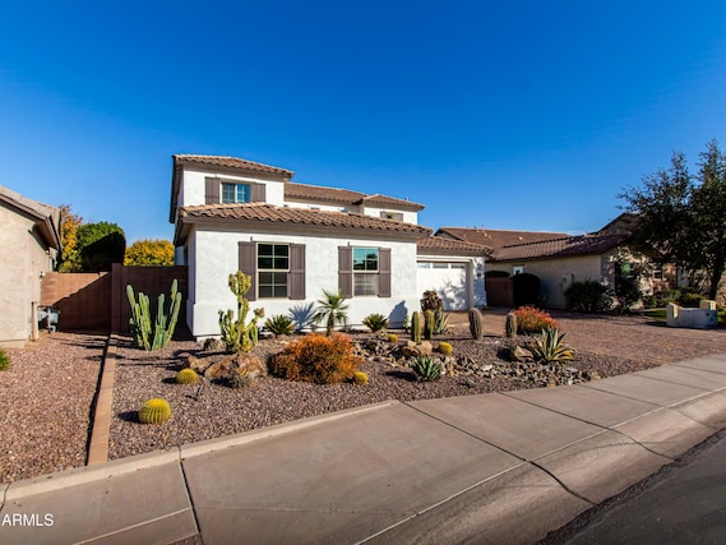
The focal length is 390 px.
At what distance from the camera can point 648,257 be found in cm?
2060

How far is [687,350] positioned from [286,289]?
37.1 ft

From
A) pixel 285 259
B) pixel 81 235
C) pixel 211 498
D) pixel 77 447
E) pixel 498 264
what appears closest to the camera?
pixel 211 498

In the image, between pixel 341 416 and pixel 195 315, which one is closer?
pixel 341 416

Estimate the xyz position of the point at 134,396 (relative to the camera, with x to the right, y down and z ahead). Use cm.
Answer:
(-348, 189, 601)

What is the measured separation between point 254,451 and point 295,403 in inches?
57.0

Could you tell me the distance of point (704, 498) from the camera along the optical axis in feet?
11.6

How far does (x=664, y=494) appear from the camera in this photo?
11.8 ft

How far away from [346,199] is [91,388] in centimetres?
1952

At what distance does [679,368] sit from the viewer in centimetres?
834

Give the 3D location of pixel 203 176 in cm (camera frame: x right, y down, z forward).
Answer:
(-698, -419, 1719)

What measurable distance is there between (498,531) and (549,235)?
39.5 meters

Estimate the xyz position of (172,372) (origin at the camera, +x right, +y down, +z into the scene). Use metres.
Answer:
(-3.61, 1.89, 7.46)

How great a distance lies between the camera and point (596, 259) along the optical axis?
66.8ft

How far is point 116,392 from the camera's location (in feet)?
20.3

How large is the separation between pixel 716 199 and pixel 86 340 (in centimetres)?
2376

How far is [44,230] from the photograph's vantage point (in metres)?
11.3

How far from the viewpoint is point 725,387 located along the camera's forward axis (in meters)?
6.91

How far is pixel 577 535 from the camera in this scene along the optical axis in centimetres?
306

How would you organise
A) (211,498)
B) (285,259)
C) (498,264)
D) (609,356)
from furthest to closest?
(498,264) > (285,259) > (609,356) > (211,498)

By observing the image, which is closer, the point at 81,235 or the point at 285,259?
the point at 285,259

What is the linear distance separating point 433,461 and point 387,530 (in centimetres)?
121

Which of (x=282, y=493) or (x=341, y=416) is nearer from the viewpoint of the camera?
(x=282, y=493)
